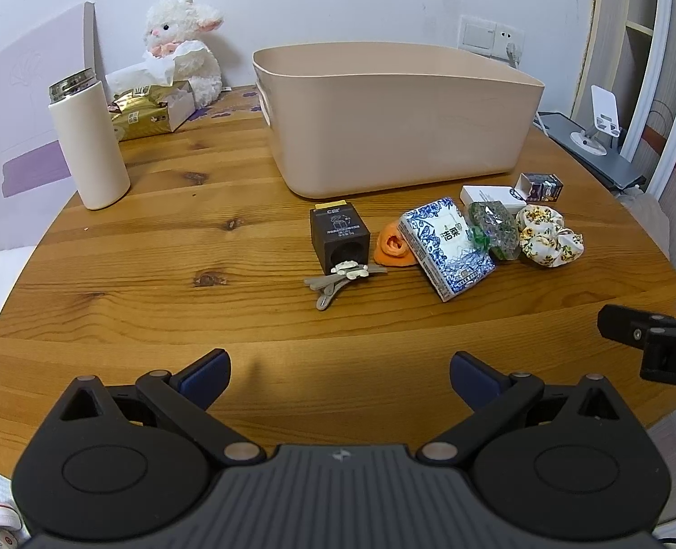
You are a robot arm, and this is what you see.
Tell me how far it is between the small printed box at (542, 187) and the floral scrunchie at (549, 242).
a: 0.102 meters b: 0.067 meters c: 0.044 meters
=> a: 0.102 meters
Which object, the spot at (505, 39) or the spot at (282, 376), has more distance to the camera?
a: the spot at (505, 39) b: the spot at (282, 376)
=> a: the spot at (505, 39)
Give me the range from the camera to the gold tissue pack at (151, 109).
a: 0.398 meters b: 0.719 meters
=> a: 0.398 meters
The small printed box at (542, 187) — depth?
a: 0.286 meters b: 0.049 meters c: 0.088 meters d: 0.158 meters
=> a: 0.286 meters
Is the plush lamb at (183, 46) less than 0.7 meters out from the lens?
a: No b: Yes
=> b: Yes
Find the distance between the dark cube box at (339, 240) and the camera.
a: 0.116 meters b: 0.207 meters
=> b: 0.207 meters
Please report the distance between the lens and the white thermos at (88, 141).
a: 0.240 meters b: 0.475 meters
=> a: 0.240 meters
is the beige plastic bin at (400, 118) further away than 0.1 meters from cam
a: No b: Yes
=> b: Yes
